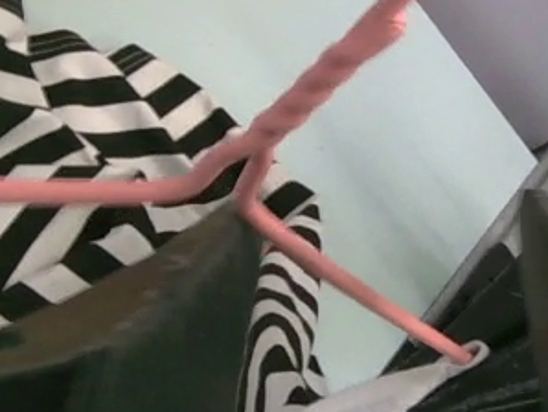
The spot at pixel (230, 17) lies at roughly 62.3 cm from the camera.
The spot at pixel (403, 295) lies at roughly 60.2 cm from the camera.
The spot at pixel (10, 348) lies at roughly 8.0 cm from the camera.
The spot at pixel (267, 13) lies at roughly 65.1 cm from the camera.
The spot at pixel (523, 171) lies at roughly 77.1 cm from the camera.
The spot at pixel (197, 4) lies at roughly 60.9 cm from the camera.
